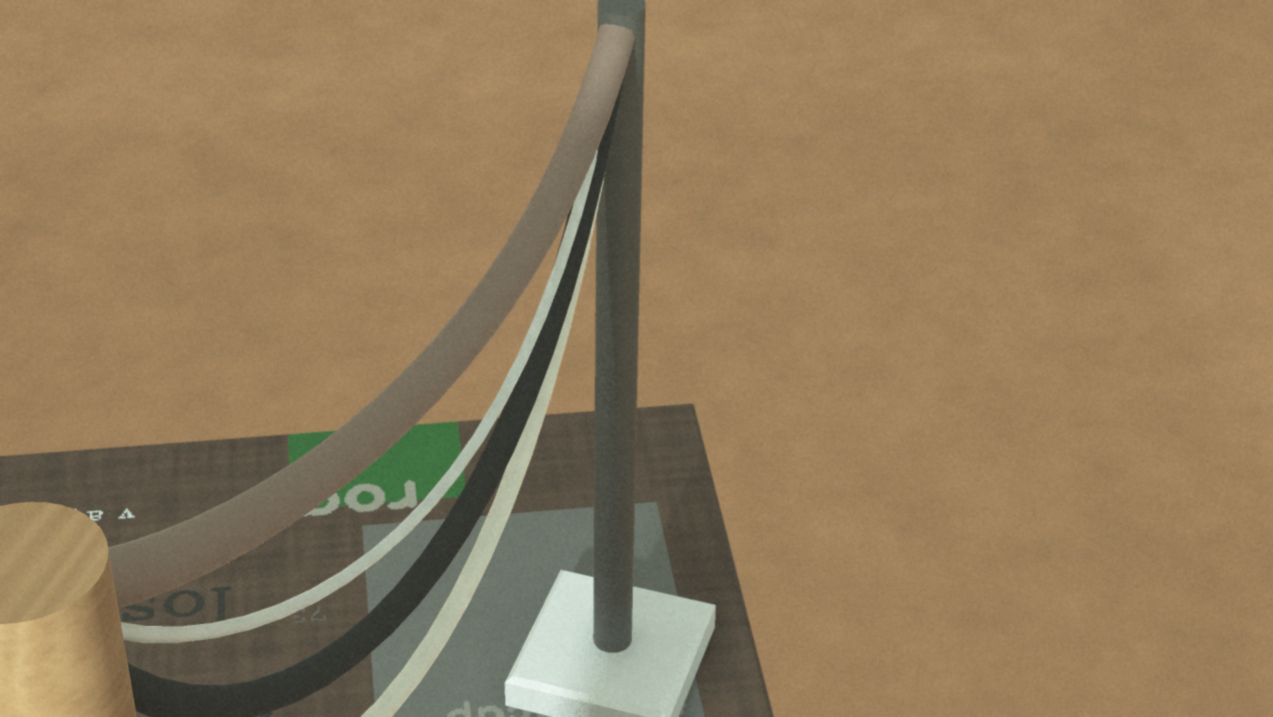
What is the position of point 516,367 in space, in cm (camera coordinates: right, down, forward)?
(-3.2, 0.2, 60.6)

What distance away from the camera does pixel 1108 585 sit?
1739mm

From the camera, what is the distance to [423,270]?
2050mm

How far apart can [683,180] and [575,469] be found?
1310mm

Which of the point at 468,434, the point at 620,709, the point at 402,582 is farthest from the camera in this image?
the point at 468,434

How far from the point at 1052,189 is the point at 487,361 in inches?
23.38

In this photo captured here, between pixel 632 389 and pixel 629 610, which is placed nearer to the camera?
pixel 632 389

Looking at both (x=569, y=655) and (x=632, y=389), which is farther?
(x=569, y=655)

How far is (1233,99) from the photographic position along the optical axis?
2.309m

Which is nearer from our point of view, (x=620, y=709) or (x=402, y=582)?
(x=402, y=582)

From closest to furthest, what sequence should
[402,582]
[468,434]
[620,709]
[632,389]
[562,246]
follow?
[402,582] → [562,246] → [632,389] → [620,709] → [468,434]

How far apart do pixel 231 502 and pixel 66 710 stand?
0.275 feet

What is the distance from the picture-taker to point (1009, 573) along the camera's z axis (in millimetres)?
1748

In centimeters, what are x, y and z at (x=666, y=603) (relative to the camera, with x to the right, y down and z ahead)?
(1.1, 8.7, 80.3)

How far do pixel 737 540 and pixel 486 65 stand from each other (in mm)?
756

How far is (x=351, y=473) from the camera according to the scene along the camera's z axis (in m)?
0.482

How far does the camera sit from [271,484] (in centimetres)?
45.2

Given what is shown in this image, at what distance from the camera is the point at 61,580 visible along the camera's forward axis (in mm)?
353

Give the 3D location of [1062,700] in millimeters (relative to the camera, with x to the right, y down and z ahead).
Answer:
(308, 247, 1643)

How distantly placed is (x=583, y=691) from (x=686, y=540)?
0.331 feet

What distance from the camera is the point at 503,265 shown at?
0.578 m

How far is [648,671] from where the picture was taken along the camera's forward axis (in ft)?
2.549

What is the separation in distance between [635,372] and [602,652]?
0.120 m
